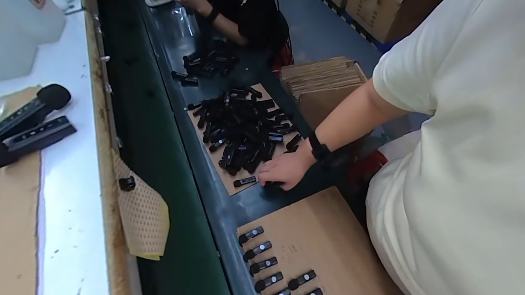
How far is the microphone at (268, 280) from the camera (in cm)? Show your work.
Edge pixels: (254, 289), (281, 273)
True span across the line of sight ≈ 7.1 cm
Span in the image = sqrt((281 - 254)^2 + (289 - 273)^2) = 31 px
Focal length ≈ 220 px
Depth = focal length * true span / span in the image = 220 * 7.1 / 31 = 50.4 cm
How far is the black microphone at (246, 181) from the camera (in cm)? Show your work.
Edge pixels: (233, 184), (256, 178)
True span across the line of sight ≈ 6.9 cm
Span in the image = sqrt((256 - 233)^2 + (184 - 178)^2) = 24 px
Depth = focal length * true span / span in the image = 220 * 6.9 / 24 = 63.2 cm
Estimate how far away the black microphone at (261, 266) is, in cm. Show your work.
Edge pixels: (249, 272), (276, 257)
True span across the line of sight ≈ 7.0 cm
Span in the image = sqrt((276 - 249)^2 + (272 - 257)^2) = 31 px
Depth = focal length * true span / span in the image = 220 * 7.0 / 31 = 49.7 cm
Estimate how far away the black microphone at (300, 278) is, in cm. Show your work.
Edge pixels: (288, 287), (314, 271)
True span across the line of sight ≈ 7.0 cm
Span in the image = sqrt((314 - 288)^2 + (287 - 271)^2) = 31 px
Depth = focal length * true span / span in the image = 220 * 7.0 / 31 = 49.7 cm
